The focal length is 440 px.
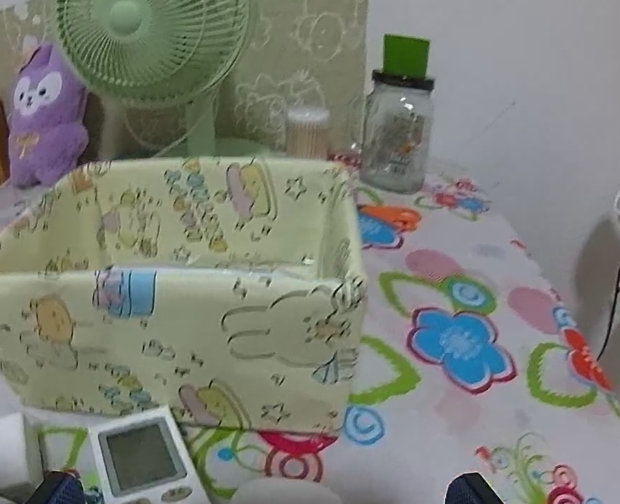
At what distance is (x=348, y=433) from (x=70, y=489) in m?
0.162

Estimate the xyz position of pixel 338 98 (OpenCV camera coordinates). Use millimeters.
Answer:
(44, -222, 599)

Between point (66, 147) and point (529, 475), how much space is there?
61.4cm

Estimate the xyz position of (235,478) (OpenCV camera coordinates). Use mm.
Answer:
(-36, 110, 191)

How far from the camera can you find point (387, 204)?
0.480 metres

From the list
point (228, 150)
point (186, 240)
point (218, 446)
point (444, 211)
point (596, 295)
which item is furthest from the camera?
point (596, 295)

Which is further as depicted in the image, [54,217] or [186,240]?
[186,240]

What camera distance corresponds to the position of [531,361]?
0.912 ft

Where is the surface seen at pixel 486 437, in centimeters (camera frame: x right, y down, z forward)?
(10.5, 10.0, 21.9)

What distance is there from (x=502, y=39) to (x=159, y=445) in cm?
65.3

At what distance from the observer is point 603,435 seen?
0.221 metres

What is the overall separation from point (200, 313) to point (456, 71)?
563 mm

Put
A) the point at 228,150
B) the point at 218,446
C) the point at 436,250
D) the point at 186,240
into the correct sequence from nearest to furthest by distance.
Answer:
the point at 218,446
the point at 186,240
the point at 436,250
the point at 228,150

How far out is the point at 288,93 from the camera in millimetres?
595

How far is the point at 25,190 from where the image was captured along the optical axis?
531 millimetres

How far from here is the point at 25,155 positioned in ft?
1.646

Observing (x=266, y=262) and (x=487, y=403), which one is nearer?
(x=487, y=403)

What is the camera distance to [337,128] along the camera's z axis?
2.035 ft

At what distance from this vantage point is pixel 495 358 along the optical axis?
0.912ft

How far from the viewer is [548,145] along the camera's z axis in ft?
2.029

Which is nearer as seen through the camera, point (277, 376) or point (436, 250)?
point (277, 376)

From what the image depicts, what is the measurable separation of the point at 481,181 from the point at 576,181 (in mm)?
184

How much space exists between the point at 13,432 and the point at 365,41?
0.592m
